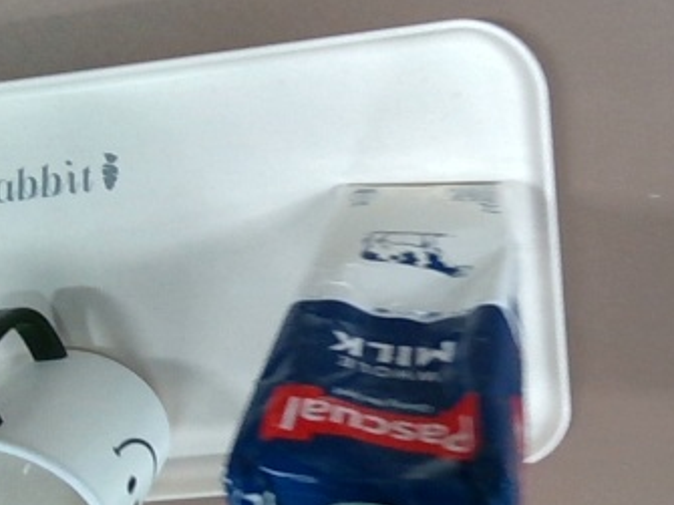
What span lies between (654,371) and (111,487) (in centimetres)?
25.7

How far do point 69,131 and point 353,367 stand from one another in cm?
20.4

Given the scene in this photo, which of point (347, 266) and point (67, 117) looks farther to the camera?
point (67, 117)

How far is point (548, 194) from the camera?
0.334 m

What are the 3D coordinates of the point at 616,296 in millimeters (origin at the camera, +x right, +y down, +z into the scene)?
(132, 21, 355)

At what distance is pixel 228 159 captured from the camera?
1.168ft

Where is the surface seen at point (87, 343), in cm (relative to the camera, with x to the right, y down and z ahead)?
(-12.1, 4.6, 40.4)

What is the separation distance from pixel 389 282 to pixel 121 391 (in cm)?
17.9

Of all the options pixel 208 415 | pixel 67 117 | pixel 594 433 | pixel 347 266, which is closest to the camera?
pixel 347 266

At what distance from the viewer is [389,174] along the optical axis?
347 millimetres

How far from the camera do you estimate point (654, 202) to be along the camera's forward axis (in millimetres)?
335

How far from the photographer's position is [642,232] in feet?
1.120

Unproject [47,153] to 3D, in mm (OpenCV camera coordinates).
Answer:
(-124, -42, 369)

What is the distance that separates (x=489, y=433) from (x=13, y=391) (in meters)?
0.250

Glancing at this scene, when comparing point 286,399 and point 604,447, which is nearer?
point 286,399

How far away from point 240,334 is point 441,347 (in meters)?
0.183

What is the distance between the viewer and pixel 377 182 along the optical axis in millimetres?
349

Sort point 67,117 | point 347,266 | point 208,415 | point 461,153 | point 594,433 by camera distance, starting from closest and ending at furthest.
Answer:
1. point 347,266
2. point 461,153
3. point 67,117
4. point 594,433
5. point 208,415

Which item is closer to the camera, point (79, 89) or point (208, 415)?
point (79, 89)

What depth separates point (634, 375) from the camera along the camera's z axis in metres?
0.369

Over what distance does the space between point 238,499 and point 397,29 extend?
20.7 cm

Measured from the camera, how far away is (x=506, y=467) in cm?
18.5

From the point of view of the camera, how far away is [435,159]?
340mm
